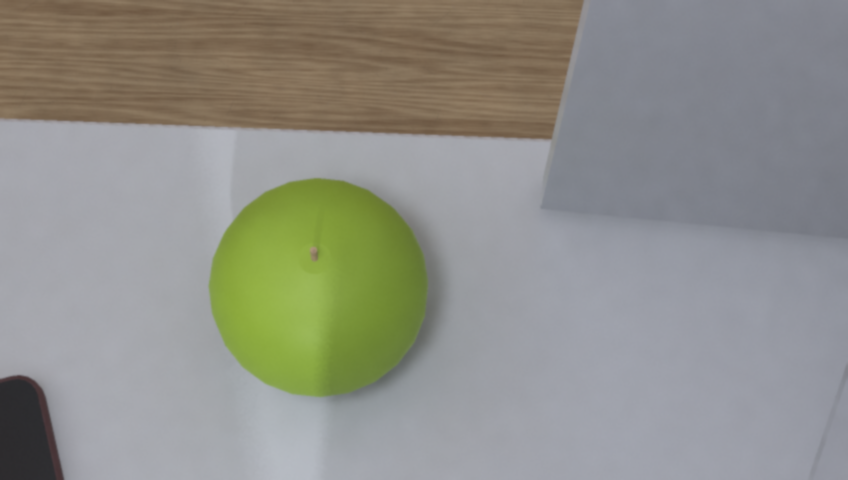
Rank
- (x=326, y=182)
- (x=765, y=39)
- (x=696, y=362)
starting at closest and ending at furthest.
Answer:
(x=765, y=39) → (x=326, y=182) → (x=696, y=362)

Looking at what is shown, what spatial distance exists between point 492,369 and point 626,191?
0.089 m

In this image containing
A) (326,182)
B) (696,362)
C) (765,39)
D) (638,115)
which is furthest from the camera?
(696,362)

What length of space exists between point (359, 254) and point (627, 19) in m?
0.150

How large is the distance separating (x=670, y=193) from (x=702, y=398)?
84 millimetres

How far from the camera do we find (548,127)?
4.666 feet

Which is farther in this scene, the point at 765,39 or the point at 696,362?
the point at 696,362

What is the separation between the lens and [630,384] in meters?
0.720

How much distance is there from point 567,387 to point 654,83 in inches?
6.37

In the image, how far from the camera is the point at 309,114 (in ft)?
4.667

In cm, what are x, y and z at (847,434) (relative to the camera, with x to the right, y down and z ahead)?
(16.5, 7.6, 70.2)

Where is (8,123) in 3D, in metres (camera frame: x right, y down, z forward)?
(-0.173, -0.048, 0.750)

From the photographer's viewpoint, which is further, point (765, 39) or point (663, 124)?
point (663, 124)

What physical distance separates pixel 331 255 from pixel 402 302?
3.3 cm

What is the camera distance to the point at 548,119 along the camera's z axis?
1.424 m

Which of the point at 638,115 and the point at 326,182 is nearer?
the point at 638,115

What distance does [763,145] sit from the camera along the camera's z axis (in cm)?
64.8

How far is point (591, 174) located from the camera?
2.277 ft

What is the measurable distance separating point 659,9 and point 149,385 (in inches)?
10.95

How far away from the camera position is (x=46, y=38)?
1.439 m

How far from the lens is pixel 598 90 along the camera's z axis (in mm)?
614

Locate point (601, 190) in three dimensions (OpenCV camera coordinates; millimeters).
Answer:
(70, -20, 710)

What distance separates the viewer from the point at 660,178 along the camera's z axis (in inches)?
27.20
